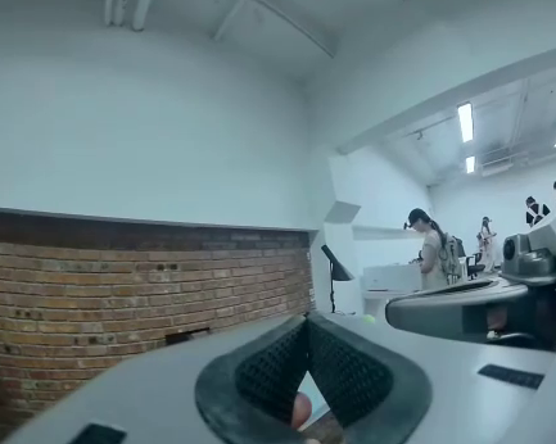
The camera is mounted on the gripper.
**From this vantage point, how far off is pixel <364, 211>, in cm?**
About 213 cm.

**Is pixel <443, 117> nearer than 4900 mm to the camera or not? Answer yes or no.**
yes

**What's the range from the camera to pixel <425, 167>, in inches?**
Depth: 151 in.

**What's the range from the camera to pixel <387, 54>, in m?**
Pixel <387, 54> sits about 1.12 m away.

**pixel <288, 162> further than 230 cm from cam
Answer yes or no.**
no

